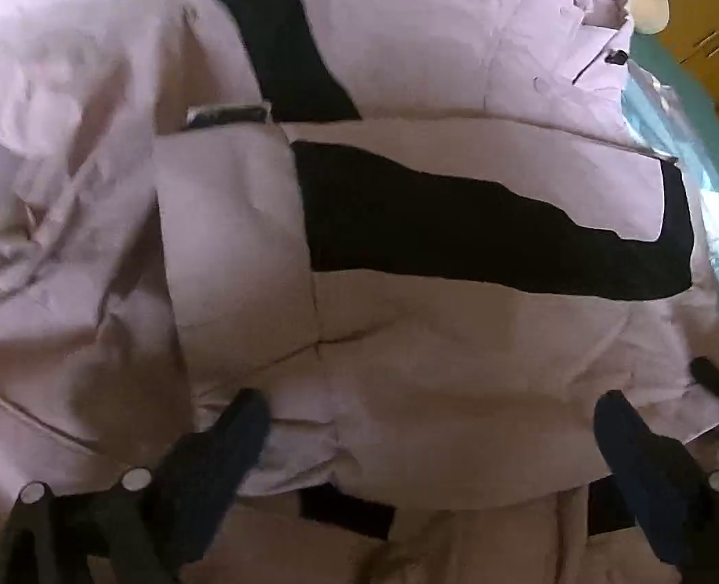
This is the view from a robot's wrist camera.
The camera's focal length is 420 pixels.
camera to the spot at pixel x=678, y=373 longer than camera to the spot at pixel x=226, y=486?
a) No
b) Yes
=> b
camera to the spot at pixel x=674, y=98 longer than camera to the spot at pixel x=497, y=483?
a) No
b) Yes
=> b
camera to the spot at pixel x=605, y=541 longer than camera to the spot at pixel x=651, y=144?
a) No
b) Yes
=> a
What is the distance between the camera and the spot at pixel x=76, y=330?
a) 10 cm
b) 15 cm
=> a
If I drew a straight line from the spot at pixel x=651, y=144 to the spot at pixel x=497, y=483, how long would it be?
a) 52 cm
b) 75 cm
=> a
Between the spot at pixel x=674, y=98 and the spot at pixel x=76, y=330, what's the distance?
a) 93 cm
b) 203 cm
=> a
